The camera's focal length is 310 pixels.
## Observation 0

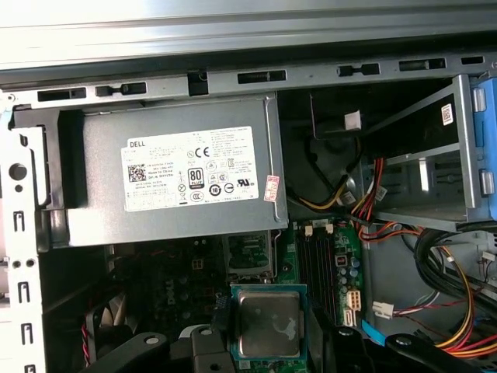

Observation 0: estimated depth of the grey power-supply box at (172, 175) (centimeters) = 17.9
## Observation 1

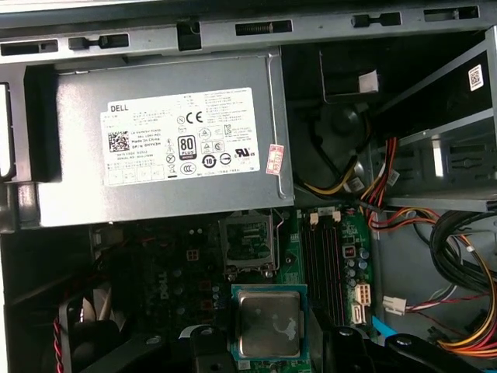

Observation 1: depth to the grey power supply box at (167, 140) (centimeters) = 15.4
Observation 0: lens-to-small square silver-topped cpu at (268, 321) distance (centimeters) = 14.9
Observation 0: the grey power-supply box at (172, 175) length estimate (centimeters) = 11.5
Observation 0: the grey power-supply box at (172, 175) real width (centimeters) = 7.8
